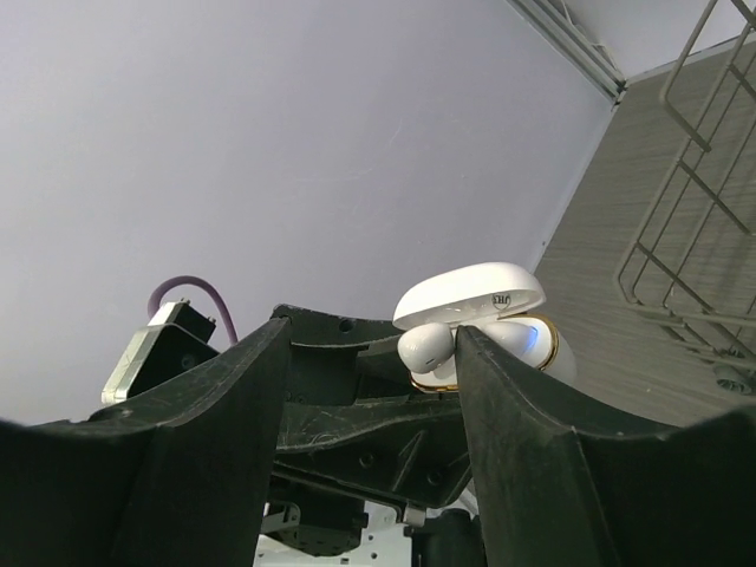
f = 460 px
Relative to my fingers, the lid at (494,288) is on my right.
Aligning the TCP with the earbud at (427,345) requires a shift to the right.
